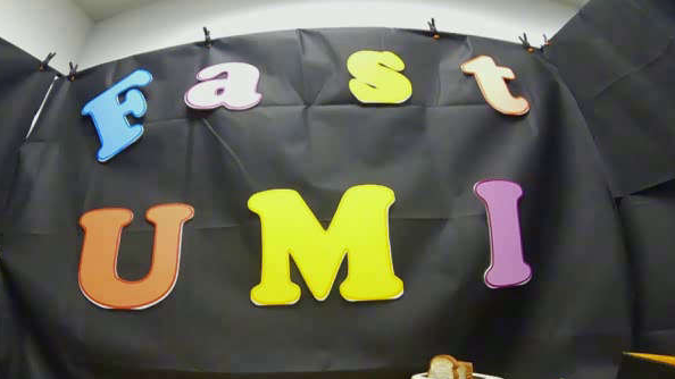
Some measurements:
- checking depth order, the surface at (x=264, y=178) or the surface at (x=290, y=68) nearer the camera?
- the surface at (x=264, y=178)
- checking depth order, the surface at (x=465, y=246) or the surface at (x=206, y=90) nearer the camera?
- the surface at (x=465, y=246)
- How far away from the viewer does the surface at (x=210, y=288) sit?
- ~28.7 inches
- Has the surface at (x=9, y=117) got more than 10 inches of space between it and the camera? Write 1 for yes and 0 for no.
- 1
